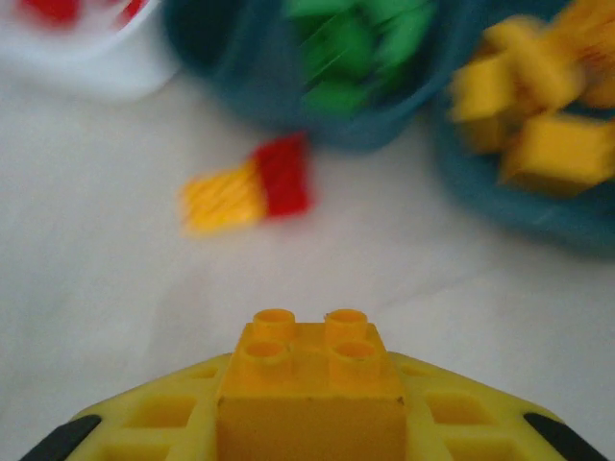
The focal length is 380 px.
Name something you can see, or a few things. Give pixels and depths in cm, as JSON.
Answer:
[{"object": "yellow lego", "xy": [309, 360], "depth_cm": 7.0}]

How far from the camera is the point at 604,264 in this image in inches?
8.58

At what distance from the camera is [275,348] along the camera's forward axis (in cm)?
6.8

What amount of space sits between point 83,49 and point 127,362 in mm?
238

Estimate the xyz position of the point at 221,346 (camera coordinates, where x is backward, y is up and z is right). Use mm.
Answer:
(-227, -69, -49)

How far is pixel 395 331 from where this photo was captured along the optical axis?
0.220m

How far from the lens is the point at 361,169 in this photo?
24.6cm

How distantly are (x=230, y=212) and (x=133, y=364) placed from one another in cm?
11.1

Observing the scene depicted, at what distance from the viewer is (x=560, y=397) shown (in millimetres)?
204

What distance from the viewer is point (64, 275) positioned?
247mm

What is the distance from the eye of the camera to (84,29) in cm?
29.1

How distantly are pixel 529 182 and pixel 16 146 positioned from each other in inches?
13.73

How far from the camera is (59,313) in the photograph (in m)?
0.241

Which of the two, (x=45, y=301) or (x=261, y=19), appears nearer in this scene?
(x=45, y=301)

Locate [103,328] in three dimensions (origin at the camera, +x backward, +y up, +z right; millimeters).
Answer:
(-236, -61, -126)

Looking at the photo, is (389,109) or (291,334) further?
(389,109)

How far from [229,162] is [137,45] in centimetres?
8.8

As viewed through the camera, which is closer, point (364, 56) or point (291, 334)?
point (291, 334)
